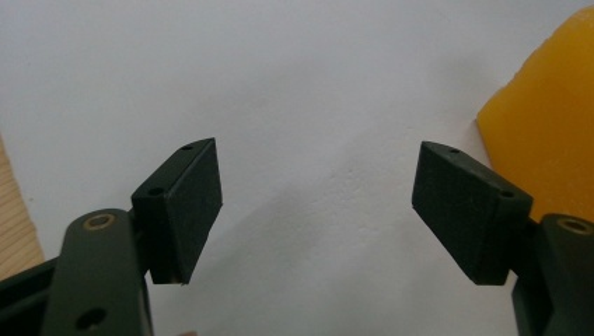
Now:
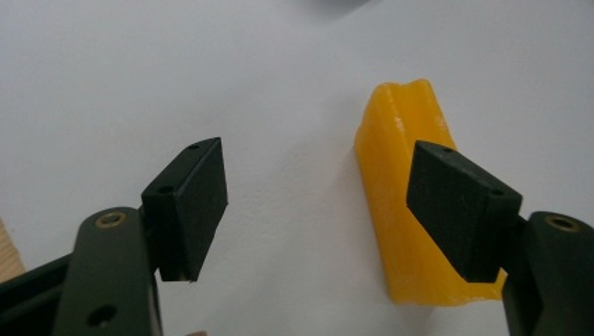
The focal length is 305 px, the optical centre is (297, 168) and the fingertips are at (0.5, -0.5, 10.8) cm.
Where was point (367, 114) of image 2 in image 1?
[536, 62]
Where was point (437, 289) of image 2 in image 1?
out of view
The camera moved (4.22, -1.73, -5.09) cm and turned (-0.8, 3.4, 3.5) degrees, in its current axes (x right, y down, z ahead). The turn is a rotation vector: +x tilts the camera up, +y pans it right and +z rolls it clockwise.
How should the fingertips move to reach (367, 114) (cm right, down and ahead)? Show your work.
Same point in image 1: (536, 62)
Lens distortion: small
Corrected for the turn = (536, 62) rotated by (0.8, -3.4, -3.5) degrees = (503, 48)
Parallax in x = 503 − 367 = 136 px
Pixels from centre = 503 − 297 = 206 px
Depth = (focal length × move right − pixels from centre × move ahead) ÷ parallax = (305 × 4.22 − 206 × (-5.09)) ÷ 136 = (1287.1 − (-1048.54)) ÷ 136 = 2335.64 ÷ 136 = 17.2 cm
Right of the camera = (x − centre x) × depth ÷ focal length = (367 − 297) × 17.2 ÷ 305 = 3.9 cm
Down from the camera = (y − centre y) × depth ÷ focal length = (114 − 168) × 17.2 ÷ 305 = -3.0 cm
From the fingertips = (right, down, depth) − fingertips = (3.9, -3.0, 17.2) − (0.5, -0.5, 10.8) = (3.4, -2.5, 6.4) cm
Would the fingertips close on that exact spot? no
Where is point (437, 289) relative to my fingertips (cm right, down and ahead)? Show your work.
Same point in image 1: out of view, so can't triangulate
Estimated depth ≈ 12.4 cm
Right of the camera = (x − centre x) × depth ÷ focal length = (437 − 297) × 12.4 ÷ 305 = 5.7 cm
Down from the camera = (y − centre y) × depth ÷ focal length = (289 − 168) × 12.4 ÷ 305 = 4.9 cm
From the fingertips = (right, down, depth) − fingertips = (5.7, 4.9, 12.4) − (0.5, -0.5, 10.8) = (5.2, 5.4, 1.6) cm
Would the fingertips close on that exact spot? no
